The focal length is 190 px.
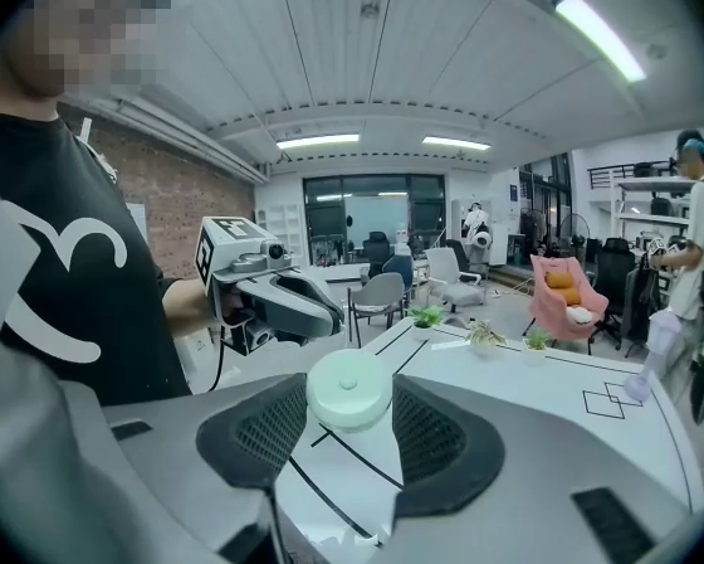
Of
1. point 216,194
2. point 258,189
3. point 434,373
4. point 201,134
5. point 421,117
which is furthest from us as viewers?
point 258,189

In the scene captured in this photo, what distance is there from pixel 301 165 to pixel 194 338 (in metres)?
4.105

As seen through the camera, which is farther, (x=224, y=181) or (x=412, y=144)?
(x=412, y=144)

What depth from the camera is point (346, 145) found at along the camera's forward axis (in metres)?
3.363

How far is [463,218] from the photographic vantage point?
3850mm

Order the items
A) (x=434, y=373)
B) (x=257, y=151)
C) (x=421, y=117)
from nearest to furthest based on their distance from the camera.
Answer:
(x=434, y=373)
(x=421, y=117)
(x=257, y=151)

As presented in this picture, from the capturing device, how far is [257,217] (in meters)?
3.888

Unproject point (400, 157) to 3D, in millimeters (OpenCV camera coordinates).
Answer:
(1149, -2931, 3948)

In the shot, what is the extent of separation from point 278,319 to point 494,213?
19.319 feet

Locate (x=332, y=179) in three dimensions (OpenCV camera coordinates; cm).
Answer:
(-47.0, -250.0, 426.9)

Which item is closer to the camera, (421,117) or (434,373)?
(434,373)

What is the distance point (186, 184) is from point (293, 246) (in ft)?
7.906

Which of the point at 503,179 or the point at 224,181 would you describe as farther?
the point at 503,179

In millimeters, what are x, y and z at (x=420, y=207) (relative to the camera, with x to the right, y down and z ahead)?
(1727, -1886, 4441)

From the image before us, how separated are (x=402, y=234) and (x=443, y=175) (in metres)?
2.003

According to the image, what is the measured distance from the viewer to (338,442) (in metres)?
0.242

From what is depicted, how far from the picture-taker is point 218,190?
2642mm

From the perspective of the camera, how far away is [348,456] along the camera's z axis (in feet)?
0.717

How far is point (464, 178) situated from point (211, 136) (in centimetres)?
531.1

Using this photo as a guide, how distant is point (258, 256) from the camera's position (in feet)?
0.656

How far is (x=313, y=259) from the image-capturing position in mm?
4647

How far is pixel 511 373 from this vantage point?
1.071ft

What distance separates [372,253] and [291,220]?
2.115 metres
